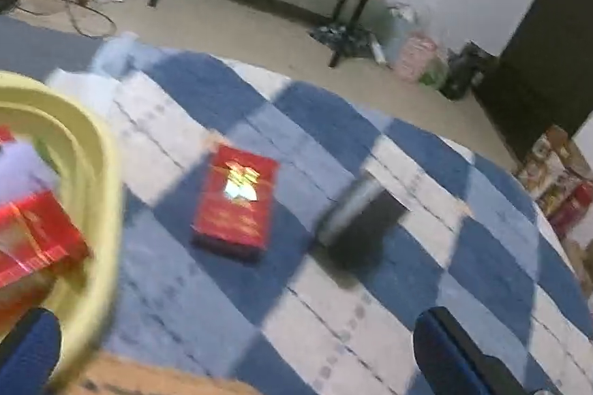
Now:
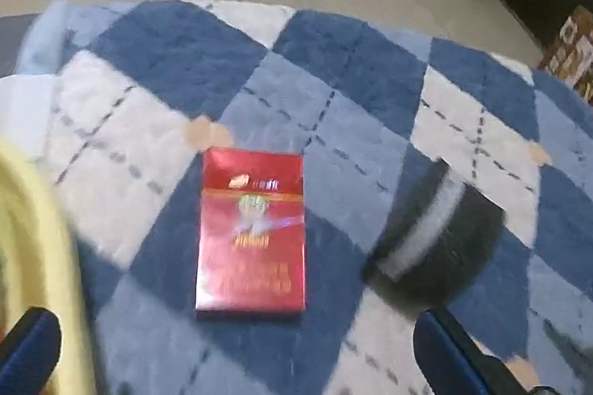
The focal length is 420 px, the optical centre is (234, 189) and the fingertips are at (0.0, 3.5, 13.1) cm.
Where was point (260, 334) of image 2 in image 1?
[230, 265]
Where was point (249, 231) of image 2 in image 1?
[235, 196]
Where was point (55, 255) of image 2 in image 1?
[112, 176]
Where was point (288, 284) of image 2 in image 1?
[255, 231]
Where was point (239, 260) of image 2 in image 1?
[225, 211]
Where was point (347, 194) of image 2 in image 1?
[304, 197]
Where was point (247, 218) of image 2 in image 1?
[235, 188]
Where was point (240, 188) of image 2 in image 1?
[234, 170]
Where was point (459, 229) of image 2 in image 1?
[371, 216]
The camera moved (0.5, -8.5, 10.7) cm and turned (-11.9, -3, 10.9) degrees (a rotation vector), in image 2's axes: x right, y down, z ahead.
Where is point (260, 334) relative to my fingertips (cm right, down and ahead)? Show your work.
In image 1: (230, 265)
Lens distortion: small
Without the rotation = (230, 265) rotated by (11.9, 3, -10.9) degrees = (258, 175)
Shift in y = 175 - 334 = -159 px
Pixels from centre = 175 - 189 = -14 px
Depth = (focal length * move down - pixels from centre * move ahead) / shift = (420 * (-8.5) - (-14) * 10.7) / (-159) = (-3570 - (-149.8)) / (-159) = -3420.2 / (-159) = 21.5 cm
Right of the camera ~ 1.4 cm
Down from the camera ~ 7.8 cm
From the fingertips = (right, down, depth) - fingertips = (1.4, 7.8, 21.5) - (0.0, 3.5, 13.1) = (1.4, 4.3, 8.4) cm
Would closing now pinch that exact spot? no
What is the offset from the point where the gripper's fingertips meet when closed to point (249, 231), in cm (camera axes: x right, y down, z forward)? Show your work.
In image 1: (235, 196)
Lens distortion: small
Without the rotation = (235, 196) rotated by (11.9, 3, -10.9) degrees = (250, 106)
Shift in y = 106 - 231 = -125 px
Pixels from centre = 106 - 189 = -83 px
Depth = (focal length * move down - pixels from centre * move ahead) / shift = (420 * (-8.5) - (-83) * 10.7) / (-125) = (-3570 - (-888.1)) / (-125) = -2681.9 / (-125) = 21.5 cm
Right of the camera = (x - centre x) * depth / focal length = (249 - 234) * 21.5 / 420 = 0.8 cm
Down from the camera = (y - centre y) * depth / focal length = (231 - 189) * 21.5 / 420 = 2.1 cm
From the fingertips = (right, down, depth) - fingertips = (0.8, 2.1, 21.5) - (0.0, 3.5, 13.1) = (0.8, -1.4, 8.4) cm
Would closing now pinch that exact spot? no
